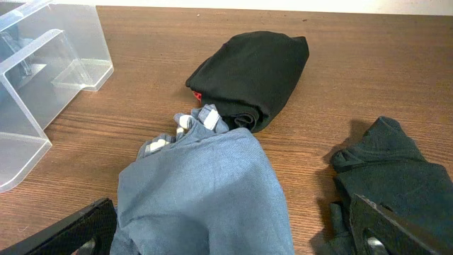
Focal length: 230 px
Only counting the approach direction, the light blue garment at (x=198, y=185) is forward of the fingertip plane by 78 mm.
The lateral move that lines the hand up with the light blue garment at (x=198, y=185) is 21 mm to the left.
